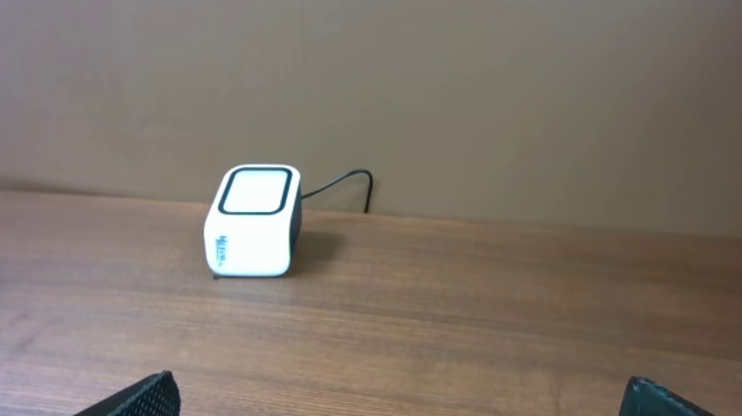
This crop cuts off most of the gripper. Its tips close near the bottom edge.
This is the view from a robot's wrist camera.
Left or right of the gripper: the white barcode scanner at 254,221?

left

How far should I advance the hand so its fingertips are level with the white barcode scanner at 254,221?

0.367 meters

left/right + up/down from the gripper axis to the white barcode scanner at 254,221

0.154 meters to the left, 0.121 meters down

